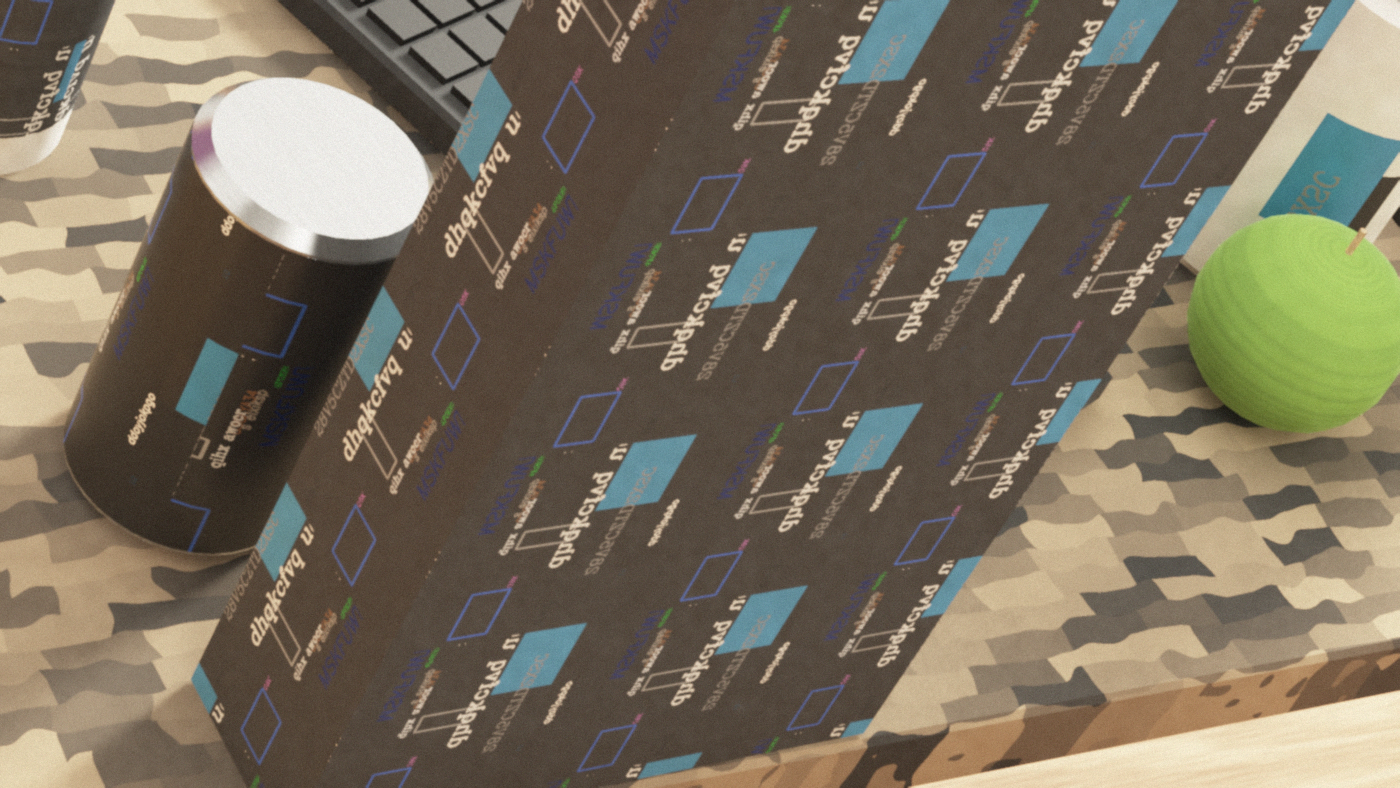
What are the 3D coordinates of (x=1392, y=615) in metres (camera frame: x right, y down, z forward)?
(0.220, 0.070, 1.246)

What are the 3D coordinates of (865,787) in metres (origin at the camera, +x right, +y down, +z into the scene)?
(0.048, 0.113, 1.132)

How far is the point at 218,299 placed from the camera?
991mm

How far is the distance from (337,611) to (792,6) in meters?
0.22

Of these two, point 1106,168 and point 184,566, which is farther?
point 184,566

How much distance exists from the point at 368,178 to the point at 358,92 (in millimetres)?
226

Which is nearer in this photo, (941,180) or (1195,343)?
(941,180)

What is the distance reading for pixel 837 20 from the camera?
83.4 cm

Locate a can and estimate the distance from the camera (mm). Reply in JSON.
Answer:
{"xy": [241, 311], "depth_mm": 991}

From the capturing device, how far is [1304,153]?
50.56 inches

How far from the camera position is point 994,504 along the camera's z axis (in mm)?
1042

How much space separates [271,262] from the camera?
97.9 centimetres

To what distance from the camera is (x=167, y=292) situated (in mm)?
1002

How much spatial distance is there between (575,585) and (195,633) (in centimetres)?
12.6

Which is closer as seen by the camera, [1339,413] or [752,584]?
[752,584]

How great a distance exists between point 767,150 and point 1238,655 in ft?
1.30

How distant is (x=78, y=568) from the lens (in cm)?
103.6

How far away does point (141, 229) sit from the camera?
3.732 ft
